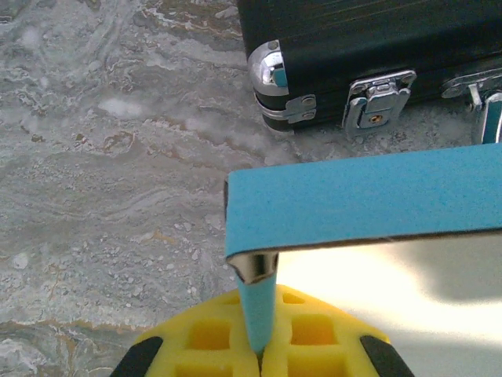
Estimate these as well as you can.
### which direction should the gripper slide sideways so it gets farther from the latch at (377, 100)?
left

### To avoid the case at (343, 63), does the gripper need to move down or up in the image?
down

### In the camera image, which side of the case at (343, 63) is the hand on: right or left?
left

